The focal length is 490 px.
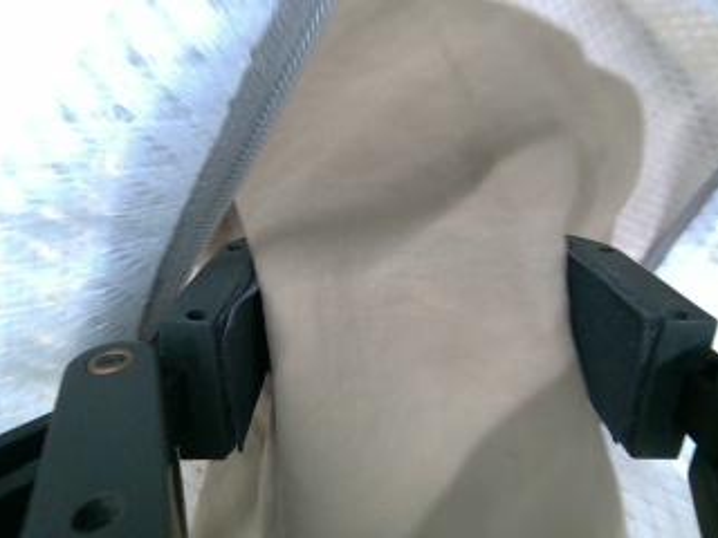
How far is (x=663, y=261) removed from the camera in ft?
0.595

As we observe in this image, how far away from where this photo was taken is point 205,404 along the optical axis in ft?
0.232

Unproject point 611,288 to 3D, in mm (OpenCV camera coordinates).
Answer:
(41, 3, 77)

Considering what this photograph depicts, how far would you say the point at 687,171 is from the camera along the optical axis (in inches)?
7.64

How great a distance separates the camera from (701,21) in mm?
222

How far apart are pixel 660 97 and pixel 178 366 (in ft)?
0.743

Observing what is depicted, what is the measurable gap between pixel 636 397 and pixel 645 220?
0.144m

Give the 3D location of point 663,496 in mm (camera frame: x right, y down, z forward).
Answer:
(99, 74, 152)

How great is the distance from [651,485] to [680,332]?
118mm

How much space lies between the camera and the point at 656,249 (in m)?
0.183

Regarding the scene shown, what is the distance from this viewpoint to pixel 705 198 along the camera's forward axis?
0.623 ft

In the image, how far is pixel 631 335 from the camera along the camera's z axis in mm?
71

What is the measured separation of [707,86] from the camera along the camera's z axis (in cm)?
20.7

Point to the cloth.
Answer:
(411, 279)
